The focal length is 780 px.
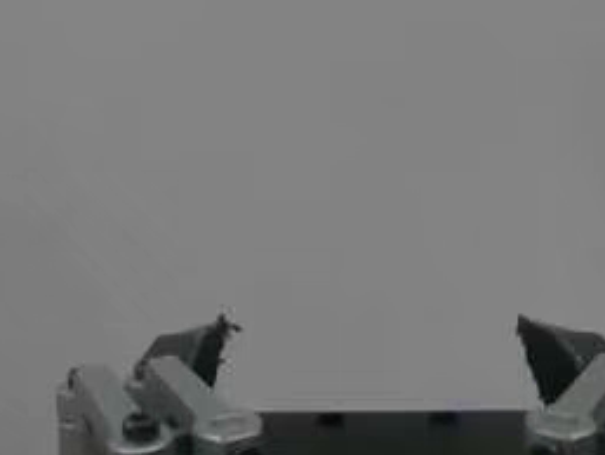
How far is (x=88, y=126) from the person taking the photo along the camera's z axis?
0.630 m

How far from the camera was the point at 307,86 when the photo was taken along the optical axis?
2.030 ft

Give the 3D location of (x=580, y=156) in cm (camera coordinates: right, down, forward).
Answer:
(22.9, -5.9, 62.6)

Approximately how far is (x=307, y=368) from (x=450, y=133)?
0.229 meters

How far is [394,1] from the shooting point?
605 mm

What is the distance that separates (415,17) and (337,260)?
20.7 centimetres

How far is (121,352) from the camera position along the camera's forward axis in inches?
25.99

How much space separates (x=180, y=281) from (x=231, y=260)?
46 mm

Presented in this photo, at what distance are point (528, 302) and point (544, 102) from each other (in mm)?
166

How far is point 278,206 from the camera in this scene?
25.08 inches

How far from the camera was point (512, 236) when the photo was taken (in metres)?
0.638

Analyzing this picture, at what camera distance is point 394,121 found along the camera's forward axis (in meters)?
0.622

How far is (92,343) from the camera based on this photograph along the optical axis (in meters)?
0.661

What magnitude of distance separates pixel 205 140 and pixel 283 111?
0.067m

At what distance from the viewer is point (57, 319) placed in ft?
2.165

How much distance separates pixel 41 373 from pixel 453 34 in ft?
1.447

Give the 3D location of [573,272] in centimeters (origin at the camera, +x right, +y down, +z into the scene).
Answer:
(22.7, 3.6, 64.3)

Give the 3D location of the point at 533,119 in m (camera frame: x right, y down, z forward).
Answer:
(0.189, -0.089, 0.621)
